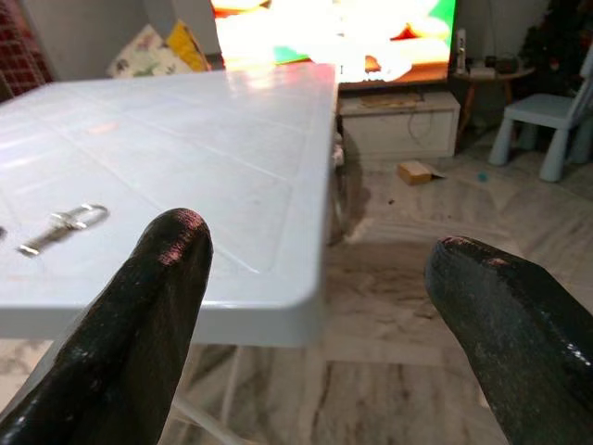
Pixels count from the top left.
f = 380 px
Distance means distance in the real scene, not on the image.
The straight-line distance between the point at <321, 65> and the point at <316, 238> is 68.0cm.
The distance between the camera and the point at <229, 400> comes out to 96.0cm.
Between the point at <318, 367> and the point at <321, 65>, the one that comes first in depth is the point at <321, 65>.
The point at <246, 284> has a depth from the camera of 27.3cm.
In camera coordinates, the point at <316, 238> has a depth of 30.7cm.
